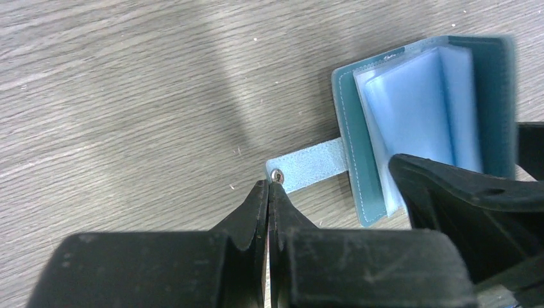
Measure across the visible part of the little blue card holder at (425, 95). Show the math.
Actual span ≈ 14.7 cm
Edges: (267, 175), (515, 93)
Apparent span = √((515 − 267)² + (175 − 93)²) = 261 px
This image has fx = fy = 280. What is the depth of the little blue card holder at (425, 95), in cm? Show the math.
Depth = focal length × actual span ÷ apparent span = 280 × 14.7 ÷ 261 = 15.8 cm
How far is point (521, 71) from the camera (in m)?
0.213
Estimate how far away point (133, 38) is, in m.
0.134
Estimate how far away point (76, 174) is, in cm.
14.2
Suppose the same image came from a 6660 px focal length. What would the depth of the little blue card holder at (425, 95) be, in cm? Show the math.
Depth = focal length × actual span ÷ apparent span = 6660 × 14.7 ÷ 261 = 375.1 cm
